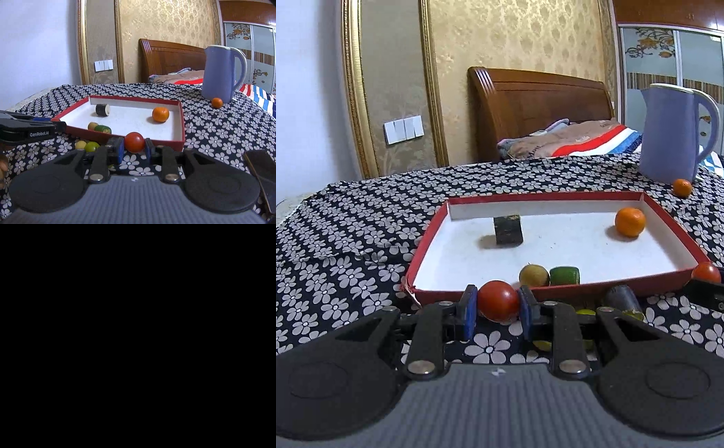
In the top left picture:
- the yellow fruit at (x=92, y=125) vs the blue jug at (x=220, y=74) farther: blue jug
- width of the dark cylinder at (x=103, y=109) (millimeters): 43
